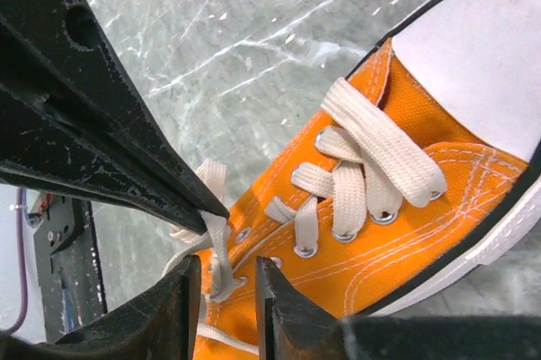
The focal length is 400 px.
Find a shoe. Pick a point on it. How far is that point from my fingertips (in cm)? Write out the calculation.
Where the fingertips would meet: pixel (227, 265), depth ≈ 14.9 cm
Shoe: pixel (421, 172), depth ≈ 11.5 cm
Ahead = object depth - fingertip depth = 11.5 - 14.9 = -3.4 cm
Right of the fingertips ≈ 5.8 cm
Down from the fingertips ≈ -3.1 cm
Distance = √(ahead² + right² + down²) = √((-3.4)² + 5.8² + (-3.1)²) = 7.4 cm
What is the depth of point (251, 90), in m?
0.244
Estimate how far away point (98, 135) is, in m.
0.101
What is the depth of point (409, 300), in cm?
15.1
